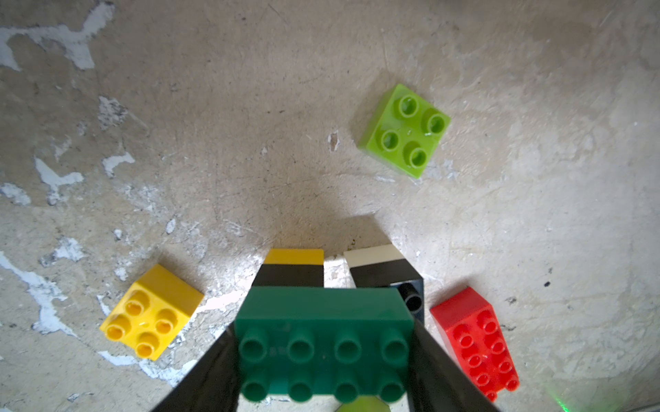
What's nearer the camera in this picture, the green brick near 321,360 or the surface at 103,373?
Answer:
green brick near 321,360
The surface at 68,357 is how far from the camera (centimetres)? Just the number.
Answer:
13.8
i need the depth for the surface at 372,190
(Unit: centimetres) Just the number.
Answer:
13.6
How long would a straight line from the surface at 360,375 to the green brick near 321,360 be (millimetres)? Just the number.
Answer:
15
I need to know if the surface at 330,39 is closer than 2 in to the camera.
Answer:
no
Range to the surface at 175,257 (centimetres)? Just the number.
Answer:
13.2
